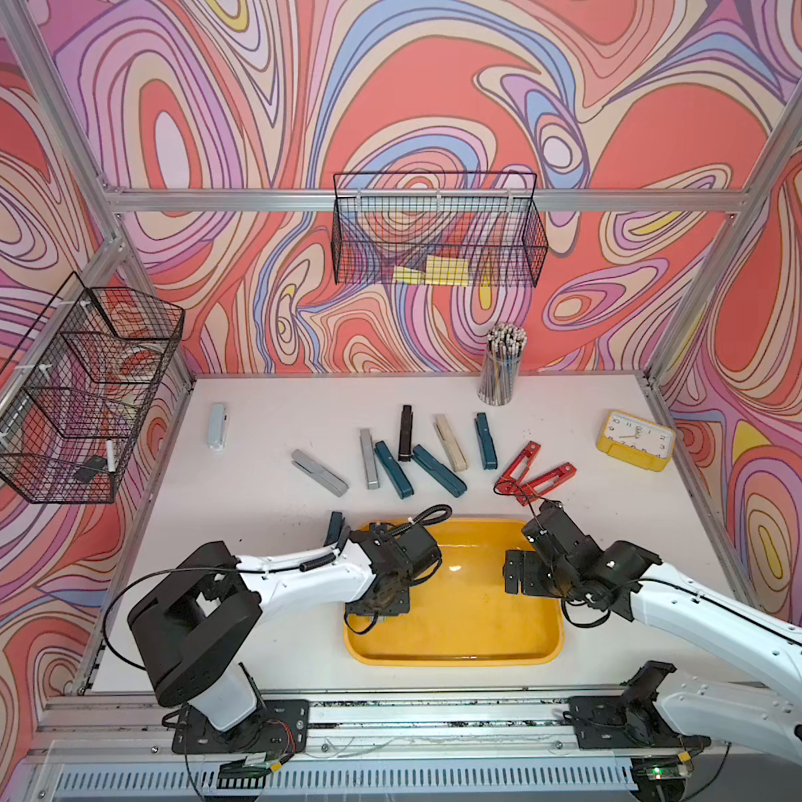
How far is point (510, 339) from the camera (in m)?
1.041
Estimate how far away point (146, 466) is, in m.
1.086
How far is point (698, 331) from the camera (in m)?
1.105
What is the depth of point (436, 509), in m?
0.735
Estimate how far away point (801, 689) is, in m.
0.433
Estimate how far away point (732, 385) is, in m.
0.983
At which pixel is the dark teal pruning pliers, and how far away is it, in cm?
(335, 526), 93.9 cm
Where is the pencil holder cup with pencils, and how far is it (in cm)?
(504, 343), 103.8 cm
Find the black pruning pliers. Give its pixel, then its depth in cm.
(406, 430), 108.8 cm
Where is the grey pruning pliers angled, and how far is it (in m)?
(302, 459), 1.048 m
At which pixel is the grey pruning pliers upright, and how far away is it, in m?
(365, 440), 1.073 m
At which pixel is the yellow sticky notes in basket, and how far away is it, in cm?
(439, 269), 93.4 cm
